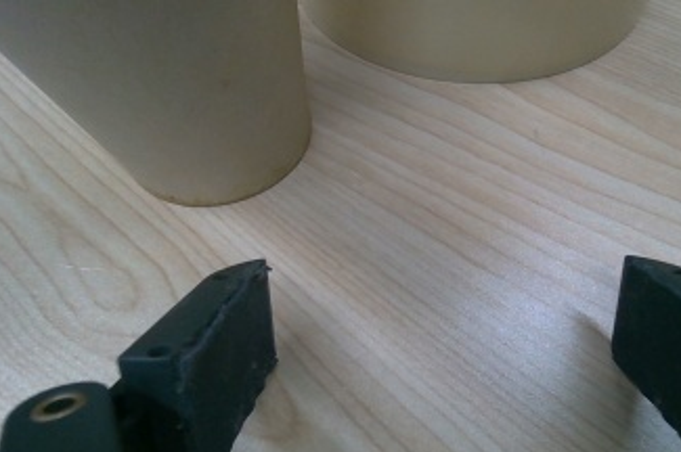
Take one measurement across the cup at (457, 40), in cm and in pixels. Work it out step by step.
Actual size ≈ 9.5 cm
Edges: (334, 40), (619, 40)
Apparent size = 619 - 334 = 285 px
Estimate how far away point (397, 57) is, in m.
0.144
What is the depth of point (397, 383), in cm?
9.9
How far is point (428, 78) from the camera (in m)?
0.146
